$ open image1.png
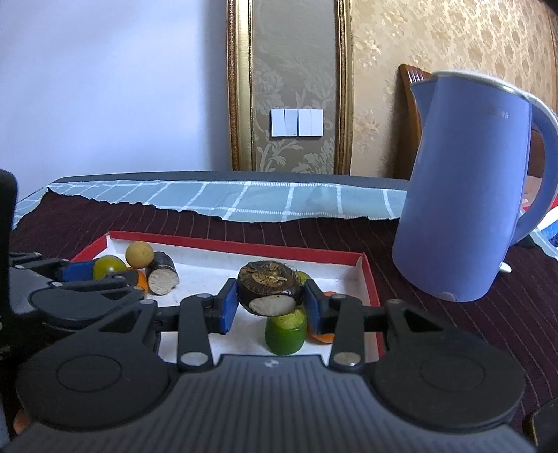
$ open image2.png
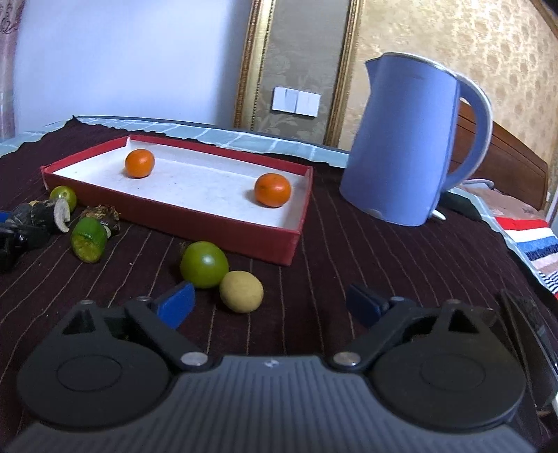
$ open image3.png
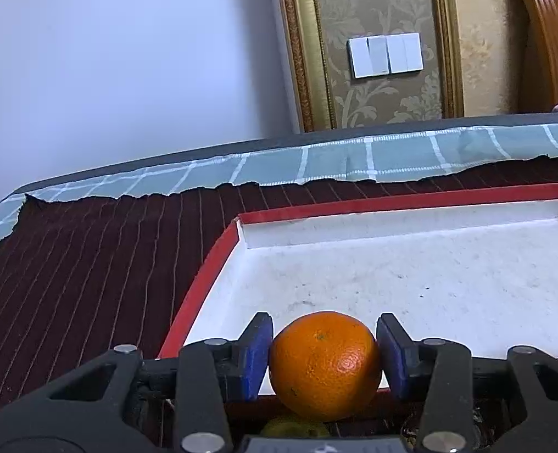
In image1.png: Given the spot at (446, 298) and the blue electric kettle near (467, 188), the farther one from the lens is the spot at (446, 298).
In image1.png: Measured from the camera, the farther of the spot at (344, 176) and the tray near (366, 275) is the spot at (344, 176).
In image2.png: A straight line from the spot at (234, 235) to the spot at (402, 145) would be 9.5 in long.
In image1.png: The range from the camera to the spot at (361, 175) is 38.4 in.
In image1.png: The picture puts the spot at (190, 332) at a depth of 2.8 in.
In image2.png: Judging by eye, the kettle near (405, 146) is 11.5 in from the camera.
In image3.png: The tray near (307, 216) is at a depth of 13.7 in.
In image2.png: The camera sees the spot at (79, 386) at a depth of 1.5 in.
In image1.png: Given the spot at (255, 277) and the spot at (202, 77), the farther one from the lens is the spot at (202, 77).
